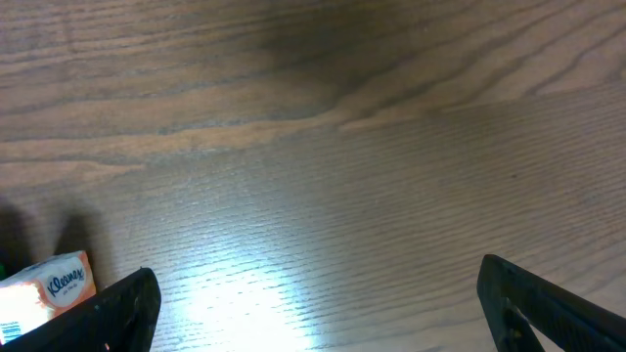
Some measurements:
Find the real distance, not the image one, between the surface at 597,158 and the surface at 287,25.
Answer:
258 mm.
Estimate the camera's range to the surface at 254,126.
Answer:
223 mm.
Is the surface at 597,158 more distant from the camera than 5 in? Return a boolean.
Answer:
True
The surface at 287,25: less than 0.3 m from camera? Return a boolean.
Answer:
True
